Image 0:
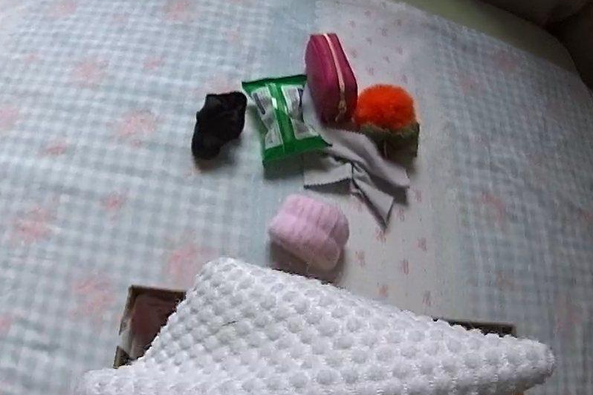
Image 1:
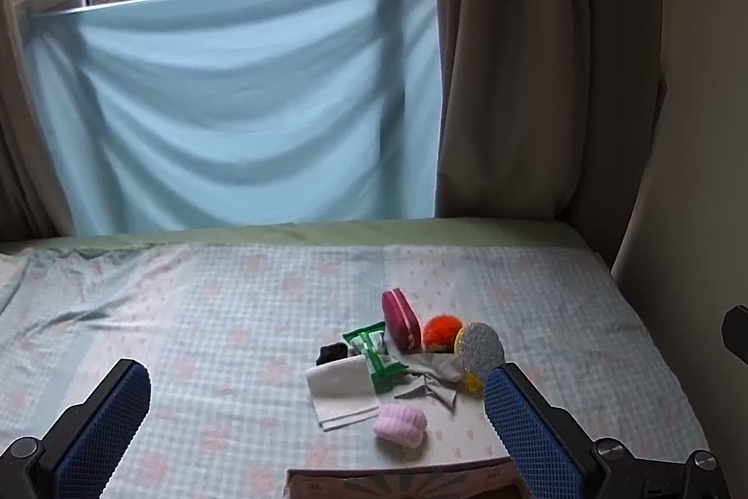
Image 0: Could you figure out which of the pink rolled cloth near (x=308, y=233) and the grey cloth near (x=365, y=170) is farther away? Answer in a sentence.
Seen from the camera, of the pink rolled cloth near (x=308, y=233) and the grey cloth near (x=365, y=170) the further one is the grey cloth.
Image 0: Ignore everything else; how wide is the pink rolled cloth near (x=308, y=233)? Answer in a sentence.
The breadth of the pink rolled cloth near (x=308, y=233) is about 2.9 inches.
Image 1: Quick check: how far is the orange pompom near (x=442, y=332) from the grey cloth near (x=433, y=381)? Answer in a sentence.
The direct distance between the orange pompom near (x=442, y=332) and the grey cloth near (x=433, y=381) works out to 3.2 inches.
